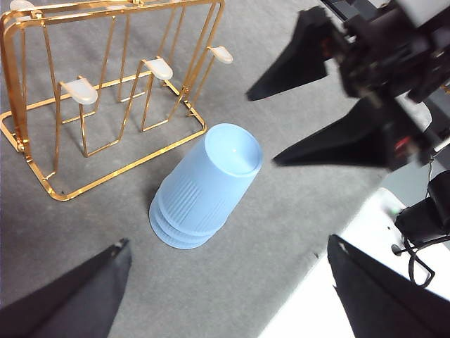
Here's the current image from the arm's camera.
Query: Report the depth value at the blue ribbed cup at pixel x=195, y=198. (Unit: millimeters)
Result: The depth is 296 millimeters.
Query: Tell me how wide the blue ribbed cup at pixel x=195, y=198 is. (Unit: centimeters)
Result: Maybe 7 centimeters.
